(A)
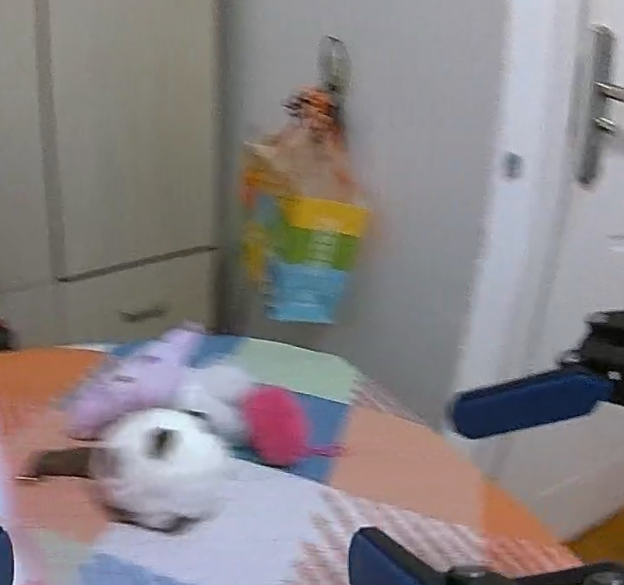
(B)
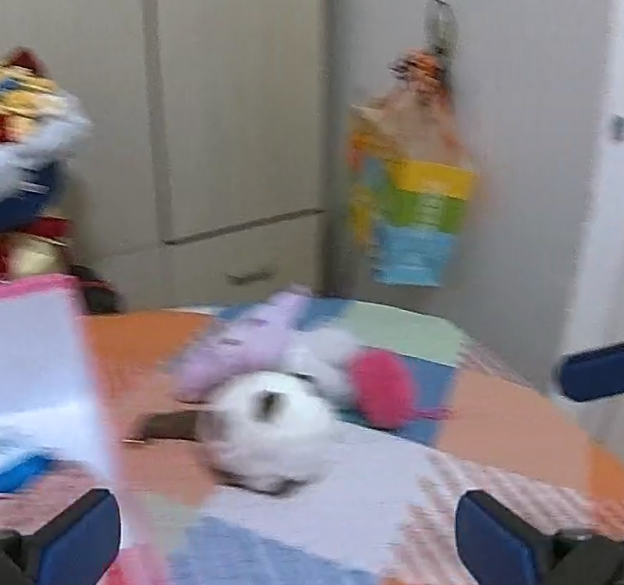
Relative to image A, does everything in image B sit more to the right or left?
right
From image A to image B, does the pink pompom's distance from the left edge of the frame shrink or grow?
grow
